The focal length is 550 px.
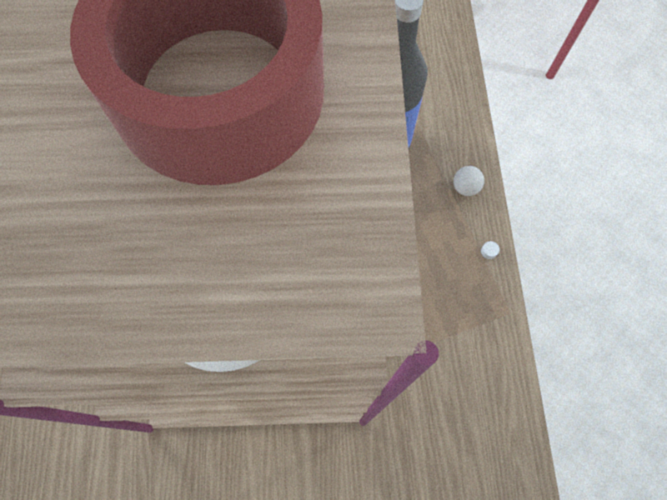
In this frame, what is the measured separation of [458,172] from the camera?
0.805 m

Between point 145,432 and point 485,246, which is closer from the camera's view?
point 145,432

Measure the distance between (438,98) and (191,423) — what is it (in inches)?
24.01

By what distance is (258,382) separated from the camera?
394mm

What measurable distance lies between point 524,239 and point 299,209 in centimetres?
136.7

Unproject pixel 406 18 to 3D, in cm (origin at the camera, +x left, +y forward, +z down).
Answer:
(-7.6, 58.1, -24.3)

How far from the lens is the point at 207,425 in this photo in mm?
710

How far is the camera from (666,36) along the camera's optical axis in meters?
1.752

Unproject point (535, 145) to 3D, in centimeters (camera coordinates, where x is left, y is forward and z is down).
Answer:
(-58.9, 161.5, -30.5)

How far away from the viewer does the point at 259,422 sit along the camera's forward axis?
711 millimetres

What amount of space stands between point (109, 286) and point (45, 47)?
0.455 feet

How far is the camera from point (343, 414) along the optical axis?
715 mm

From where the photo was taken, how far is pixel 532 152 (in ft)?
5.272

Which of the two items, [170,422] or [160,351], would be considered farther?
[170,422]

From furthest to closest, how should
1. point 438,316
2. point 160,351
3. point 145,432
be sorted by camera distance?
1. point 438,316
2. point 145,432
3. point 160,351

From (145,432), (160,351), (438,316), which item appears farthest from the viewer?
(438,316)

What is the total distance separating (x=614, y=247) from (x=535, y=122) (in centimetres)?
42.9

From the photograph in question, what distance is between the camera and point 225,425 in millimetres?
710

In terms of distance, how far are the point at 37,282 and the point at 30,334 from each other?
2.3cm

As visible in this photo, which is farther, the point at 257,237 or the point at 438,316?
the point at 438,316

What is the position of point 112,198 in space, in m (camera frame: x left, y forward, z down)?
(0.102, 0.256, -0.024)

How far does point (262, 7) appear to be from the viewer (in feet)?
0.870

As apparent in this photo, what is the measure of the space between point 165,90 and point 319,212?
0.102 meters
